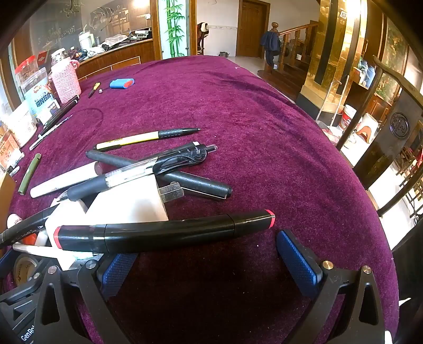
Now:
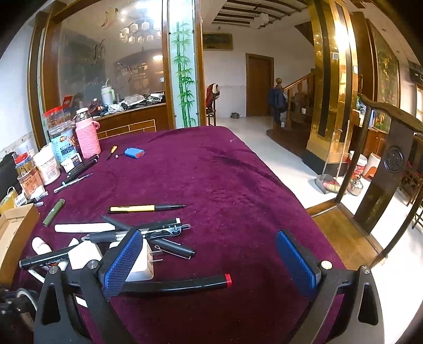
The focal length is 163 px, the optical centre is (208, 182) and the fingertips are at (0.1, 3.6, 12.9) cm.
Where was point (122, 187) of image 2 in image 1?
[109, 120]
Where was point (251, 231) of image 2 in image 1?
[291, 164]
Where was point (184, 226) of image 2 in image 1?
[209, 147]
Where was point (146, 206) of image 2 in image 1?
[145, 134]
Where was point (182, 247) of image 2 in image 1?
[210, 183]
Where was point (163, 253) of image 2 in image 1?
[182, 197]
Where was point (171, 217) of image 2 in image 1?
[185, 143]
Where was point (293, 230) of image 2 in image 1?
[334, 167]
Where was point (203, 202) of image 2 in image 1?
[222, 126]
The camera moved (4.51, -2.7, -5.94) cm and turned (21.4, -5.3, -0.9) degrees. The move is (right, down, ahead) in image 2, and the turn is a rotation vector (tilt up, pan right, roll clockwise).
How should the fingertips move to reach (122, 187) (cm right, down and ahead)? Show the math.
Match in image 1: (109, 120)
Lens distortion: too large to triangulate
Depth by eye ~ 30.8 cm
Right of the camera ~ -18.2 cm
Down from the camera ~ 1.1 cm
Offset = (right, down, depth) - fingertips = (-18.2, 1.1, 30.8) - (0.1, 3.6, 12.9) = (-18.3, -2.5, 17.9) cm
Between the fingers? no
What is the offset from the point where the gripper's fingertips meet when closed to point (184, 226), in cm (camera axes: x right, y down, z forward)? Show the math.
Match in image 1: (209, 147)
Lens distortion: small
With the camera's turn undone = (209, 147) rotated by (-21.4, 5.3, 0.9) degrees = (224, 209)
Shift in x = 224 - 184 = 40 px
Pixels from centre = 224 - 208 = 16 px
Depth = (focal length * move right - pixels from centre * move ahead) / shift = (163 * 4.51 - 16 * (-5.94)) / 40 = (735.13 - (-95.04)) / 40 = 830.17 / 40 = 20.8 cm
Right of the camera ~ -3.2 cm
Down from the camera ~ 5.8 cm
Offset = (right, down, depth) - fingertips = (-3.2, 5.8, 20.8) - (0.1, 3.6, 12.9) = (-3.3, 2.2, 7.9) cm
Between the fingers? no
